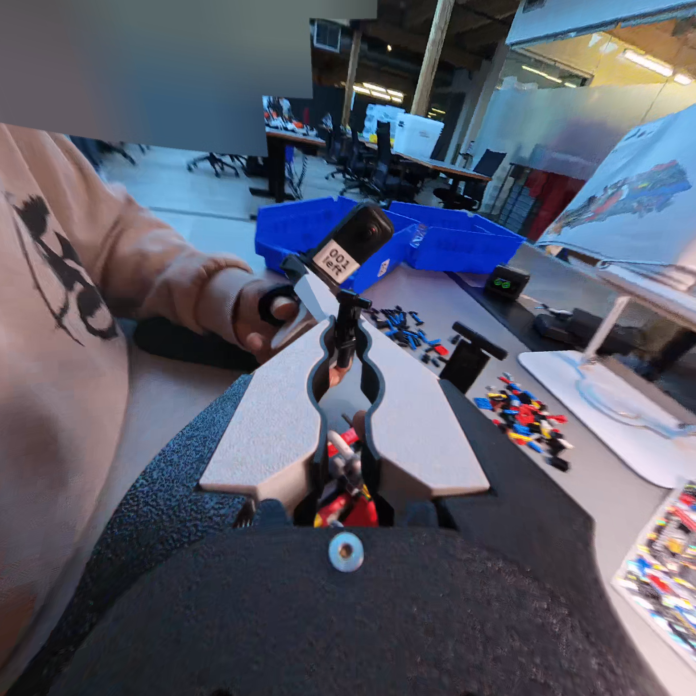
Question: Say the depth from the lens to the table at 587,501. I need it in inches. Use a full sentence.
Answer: From the lens, the table at 587,501 is about 11.2 in away.

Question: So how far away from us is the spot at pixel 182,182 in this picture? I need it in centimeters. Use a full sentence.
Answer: The spot at pixel 182,182 has a depth from the camera of 352.8 cm.

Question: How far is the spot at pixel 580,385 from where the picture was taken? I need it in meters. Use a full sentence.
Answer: The spot at pixel 580,385 has a depth from the camera of 0.429 m.

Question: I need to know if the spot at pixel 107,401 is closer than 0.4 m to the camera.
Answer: Yep.

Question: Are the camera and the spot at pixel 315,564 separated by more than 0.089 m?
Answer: Nope.

